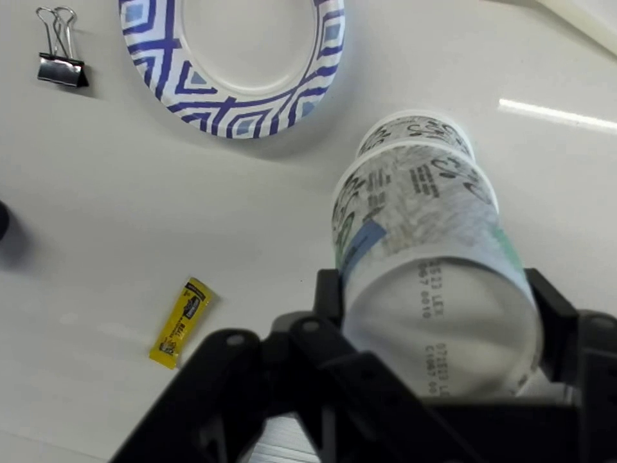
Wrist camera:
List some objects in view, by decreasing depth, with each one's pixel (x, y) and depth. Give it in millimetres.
yellow packet: [195, 296]; 430 mm
black binder clip: [60, 65]; 362 mm
blue patterned paper plate: [152, 29]; 324 mm

